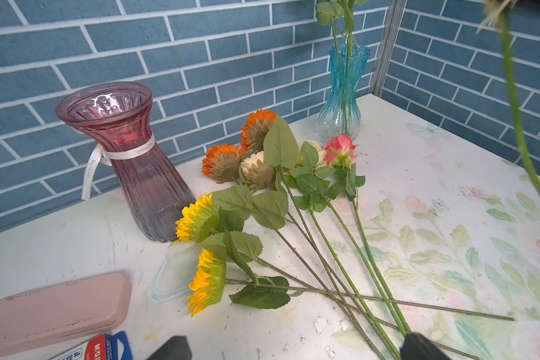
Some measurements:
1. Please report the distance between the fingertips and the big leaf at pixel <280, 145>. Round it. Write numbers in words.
Thirty-six centimetres
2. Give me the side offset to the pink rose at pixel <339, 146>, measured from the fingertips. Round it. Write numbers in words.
Ten centimetres to the right
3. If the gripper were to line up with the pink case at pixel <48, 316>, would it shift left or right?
Left
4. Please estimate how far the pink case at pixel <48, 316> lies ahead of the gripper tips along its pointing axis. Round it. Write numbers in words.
Fourteen centimetres
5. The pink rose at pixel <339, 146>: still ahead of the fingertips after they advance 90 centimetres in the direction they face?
Nope
